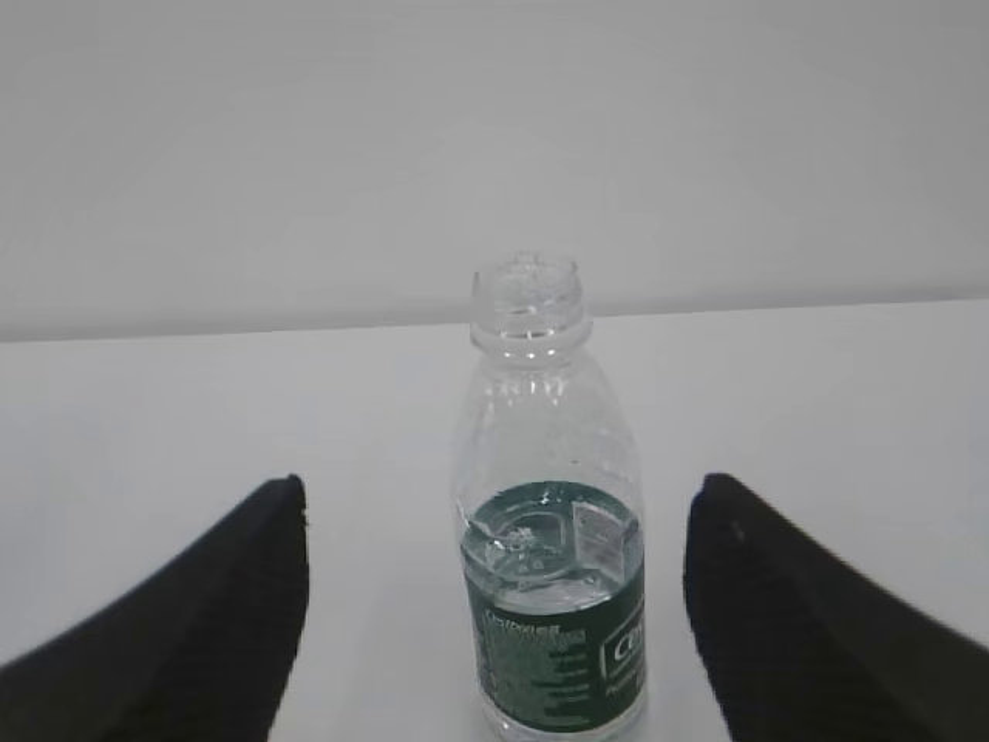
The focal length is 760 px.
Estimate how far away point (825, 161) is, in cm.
51.3
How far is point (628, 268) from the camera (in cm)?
56.4
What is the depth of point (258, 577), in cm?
9.5
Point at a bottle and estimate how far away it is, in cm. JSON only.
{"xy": [547, 493], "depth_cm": 21.4}
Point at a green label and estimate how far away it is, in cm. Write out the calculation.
Position in the image: (561, 671)
Edge pixels: (477, 659), (644, 646)
Apparent size = √((644 - 477)² + (659 - 646)²) = 168 px
Physical size ≈ 5.1 cm
Distance from the camera = focal length × physical size / apparent size = 760 × 5.1 / 168 = 23.1 cm
